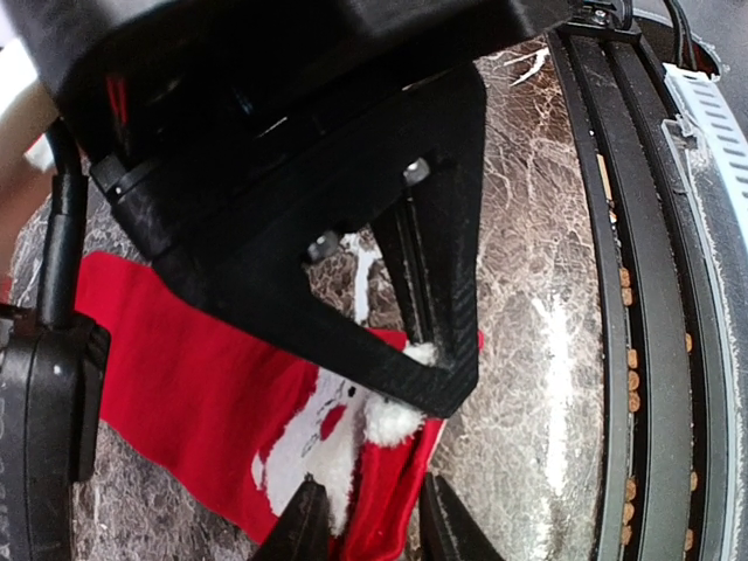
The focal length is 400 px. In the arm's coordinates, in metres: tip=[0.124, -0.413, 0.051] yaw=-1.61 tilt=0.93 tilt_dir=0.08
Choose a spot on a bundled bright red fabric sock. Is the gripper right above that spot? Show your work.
Bundled bright red fabric sock: pixel (240, 417)
Spot straight below the gripper: (372, 491)
Offset right in the picture ≈ -0.054 m
Offset up in the picture ≈ 0.025 m
Picture right, in the arm's axes = (cos(yaw), sin(yaw)) = (cos(-1.61), sin(-1.61)) = (-0.039, -0.999)
Picture up, in the arm's axes = (-sin(yaw), cos(yaw)) = (0.999, -0.039)
Move = offset right * picture right + offset up * picture up = -0.054 * (-0.039, -0.999) + 0.025 * (0.999, -0.039) = (0.027, 0.053) m
Target = tip + move = (0.124, -0.413) + (0.027, 0.053) = (0.151, -0.360) m
Length of the move = sqrt(0.027^2 + 0.053^2) = 0.059 m
Lined up (within 0.02 m)? 0.059 >= 0.02, so no
